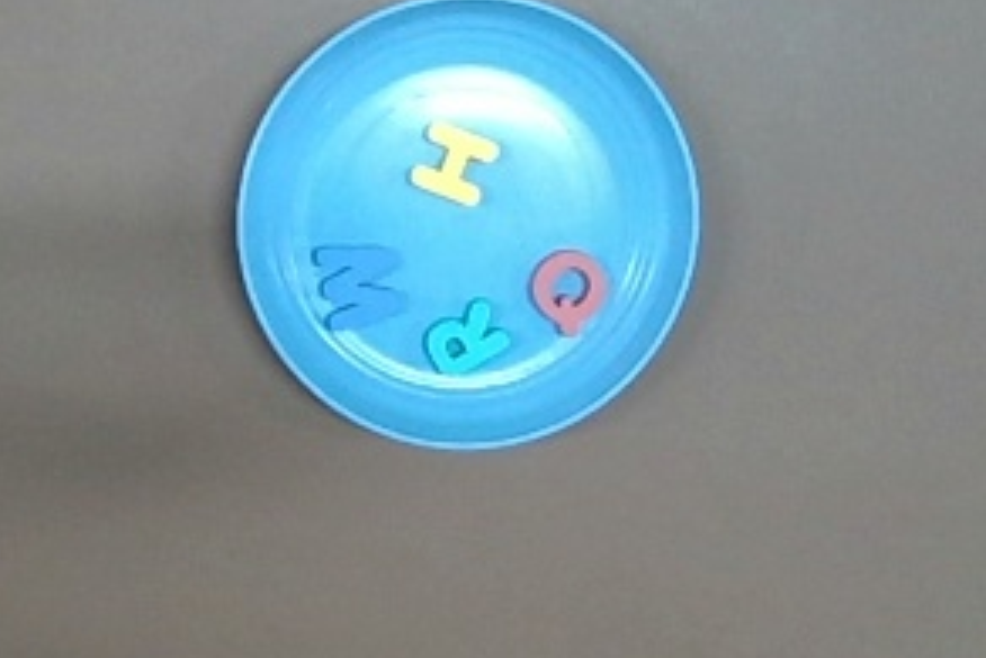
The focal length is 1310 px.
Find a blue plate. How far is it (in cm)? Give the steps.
Pixel: (467, 190)
Endpoints: (238, 221), (697, 221)
Size in the image = 697 − 238 = 459 px
Real size ≈ 19.7 cm
Distance = focal length × real size / size in the image = 1310 × 19.7 / 459 = 56.2 cm
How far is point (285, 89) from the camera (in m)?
0.542
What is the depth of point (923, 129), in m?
0.575
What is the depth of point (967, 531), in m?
0.609
